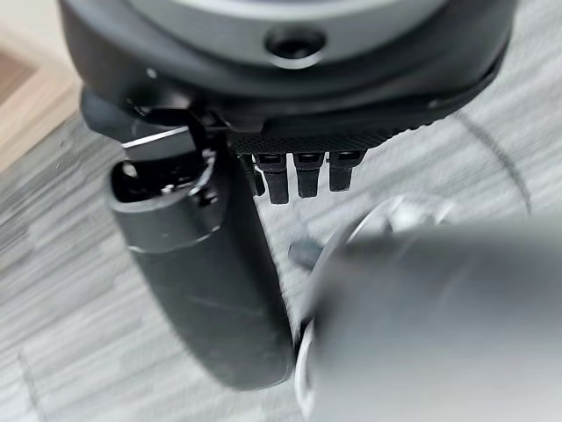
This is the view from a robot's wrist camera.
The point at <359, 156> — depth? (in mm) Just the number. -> 104
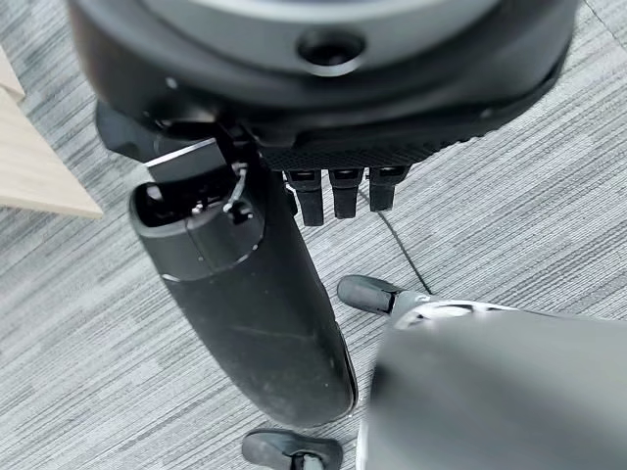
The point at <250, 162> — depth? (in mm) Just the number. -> 67
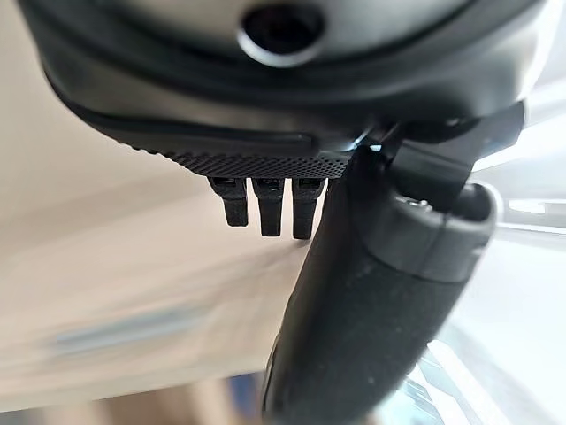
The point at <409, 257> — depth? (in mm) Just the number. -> 57
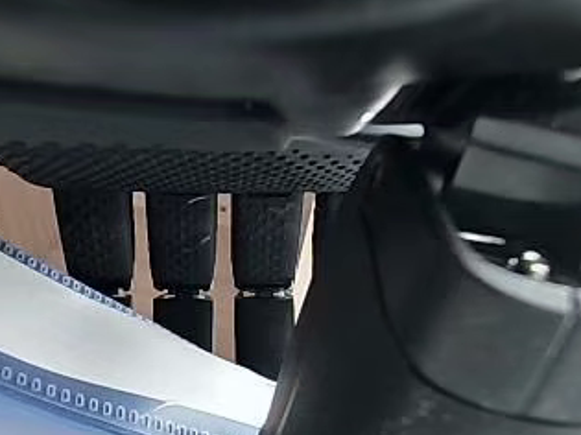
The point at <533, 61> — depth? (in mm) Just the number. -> 54
